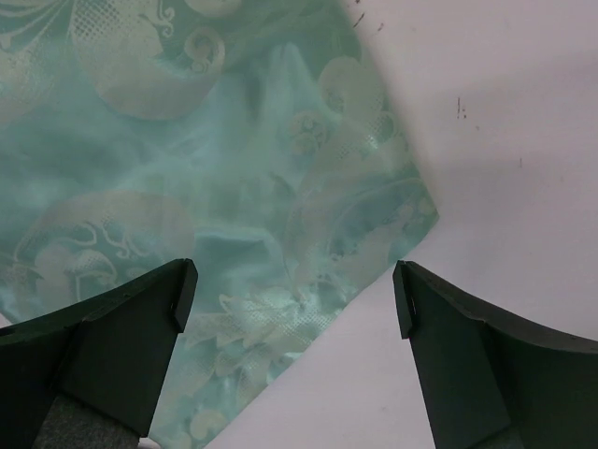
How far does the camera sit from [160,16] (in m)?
0.178

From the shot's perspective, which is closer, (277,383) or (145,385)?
(145,385)

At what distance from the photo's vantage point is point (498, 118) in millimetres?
235

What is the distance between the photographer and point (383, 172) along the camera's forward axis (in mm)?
240

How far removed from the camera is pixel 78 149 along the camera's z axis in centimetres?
19.8

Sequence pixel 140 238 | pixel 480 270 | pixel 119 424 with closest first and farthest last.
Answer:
pixel 119 424
pixel 140 238
pixel 480 270

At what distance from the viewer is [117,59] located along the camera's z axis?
0.182m

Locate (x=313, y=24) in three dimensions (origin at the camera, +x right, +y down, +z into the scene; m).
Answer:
(0.004, -0.114, 0.211)

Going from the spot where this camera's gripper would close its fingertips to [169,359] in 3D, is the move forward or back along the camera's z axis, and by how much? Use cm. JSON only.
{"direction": "back", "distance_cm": 1.9}

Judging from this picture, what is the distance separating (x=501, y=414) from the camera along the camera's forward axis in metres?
0.072

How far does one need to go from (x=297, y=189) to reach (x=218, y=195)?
0.161 ft

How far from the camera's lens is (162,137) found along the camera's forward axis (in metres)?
0.208

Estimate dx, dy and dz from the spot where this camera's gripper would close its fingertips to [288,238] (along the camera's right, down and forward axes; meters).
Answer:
(-0.007, -0.008, 0.104)

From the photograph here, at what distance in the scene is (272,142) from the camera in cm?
21.8

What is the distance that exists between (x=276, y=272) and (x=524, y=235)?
17.3cm

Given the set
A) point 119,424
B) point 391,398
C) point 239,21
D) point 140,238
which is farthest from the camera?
point 391,398

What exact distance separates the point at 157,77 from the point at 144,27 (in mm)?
23

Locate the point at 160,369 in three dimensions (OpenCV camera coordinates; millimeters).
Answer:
(-50, 50, 123)

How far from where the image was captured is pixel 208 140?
0.212m

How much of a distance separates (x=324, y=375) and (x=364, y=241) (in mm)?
112

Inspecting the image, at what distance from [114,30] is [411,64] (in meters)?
0.170

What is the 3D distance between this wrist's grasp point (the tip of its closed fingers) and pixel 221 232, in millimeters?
98

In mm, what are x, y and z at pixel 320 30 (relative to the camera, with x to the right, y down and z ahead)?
(8, -112, 213)

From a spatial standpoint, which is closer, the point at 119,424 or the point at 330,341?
the point at 119,424

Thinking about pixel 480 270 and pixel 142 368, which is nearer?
pixel 142 368

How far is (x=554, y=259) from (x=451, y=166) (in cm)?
9.8

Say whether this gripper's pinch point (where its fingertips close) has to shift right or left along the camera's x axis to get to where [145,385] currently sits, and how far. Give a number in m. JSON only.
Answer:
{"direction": "left", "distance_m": 0.044}
